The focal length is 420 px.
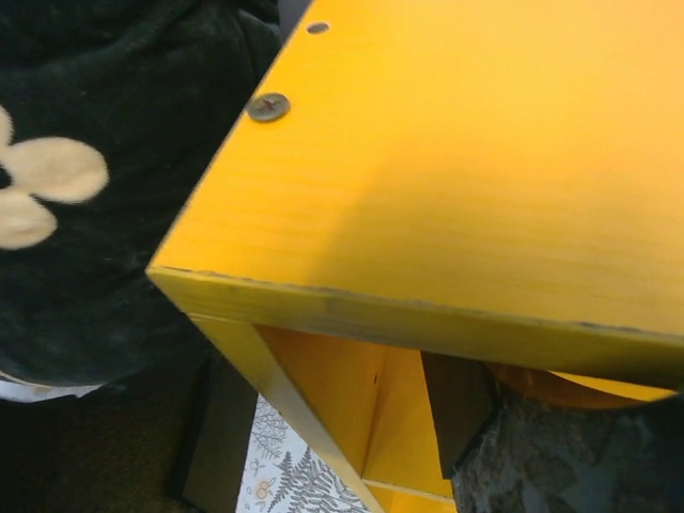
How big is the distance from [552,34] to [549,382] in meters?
0.066

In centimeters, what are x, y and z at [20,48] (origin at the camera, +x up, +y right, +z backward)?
(10.8, -16.4, -21.0)

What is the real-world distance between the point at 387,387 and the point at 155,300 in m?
0.194

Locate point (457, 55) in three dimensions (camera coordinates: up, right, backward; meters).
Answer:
(0.039, 0.021, -0.079)

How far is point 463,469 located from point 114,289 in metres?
0.270

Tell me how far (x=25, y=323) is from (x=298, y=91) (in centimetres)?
31.0

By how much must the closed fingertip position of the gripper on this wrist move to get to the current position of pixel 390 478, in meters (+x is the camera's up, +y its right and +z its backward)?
(-0.074, 0.020, -0.029)

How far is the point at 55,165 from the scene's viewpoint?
23.7 cm

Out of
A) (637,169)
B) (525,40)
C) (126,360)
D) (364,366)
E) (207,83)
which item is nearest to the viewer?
(637,169)

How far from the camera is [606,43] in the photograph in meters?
0.074

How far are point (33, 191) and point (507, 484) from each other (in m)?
0.281

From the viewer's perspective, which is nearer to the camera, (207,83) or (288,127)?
(288,127)

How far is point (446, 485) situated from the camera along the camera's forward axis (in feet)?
0.570

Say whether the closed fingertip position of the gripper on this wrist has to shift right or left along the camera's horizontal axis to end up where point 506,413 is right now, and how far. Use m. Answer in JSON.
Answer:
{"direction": "right", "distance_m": 0.028}

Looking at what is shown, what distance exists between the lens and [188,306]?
0.216ft

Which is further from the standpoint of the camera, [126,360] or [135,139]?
[126,360]

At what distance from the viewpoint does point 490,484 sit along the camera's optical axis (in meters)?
0.079

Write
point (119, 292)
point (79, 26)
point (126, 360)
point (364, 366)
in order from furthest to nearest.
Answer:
point (126, 360) → point (119, 292) → point (79, 26) → point (364, 366)

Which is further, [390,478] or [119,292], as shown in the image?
[119,292]

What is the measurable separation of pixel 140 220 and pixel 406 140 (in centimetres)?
25.2

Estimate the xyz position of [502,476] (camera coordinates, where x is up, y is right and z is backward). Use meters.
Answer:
(-0.038, 0.027, -0.072)

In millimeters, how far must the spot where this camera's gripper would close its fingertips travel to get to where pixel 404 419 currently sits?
72

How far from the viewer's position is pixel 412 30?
0.087m

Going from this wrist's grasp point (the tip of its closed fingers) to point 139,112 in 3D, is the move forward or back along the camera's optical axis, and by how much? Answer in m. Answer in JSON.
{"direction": "forward", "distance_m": 0.095}

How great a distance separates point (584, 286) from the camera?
0.162 feet

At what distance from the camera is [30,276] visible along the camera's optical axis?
26.8 cm

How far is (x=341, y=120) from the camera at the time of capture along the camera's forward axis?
2.85 inches
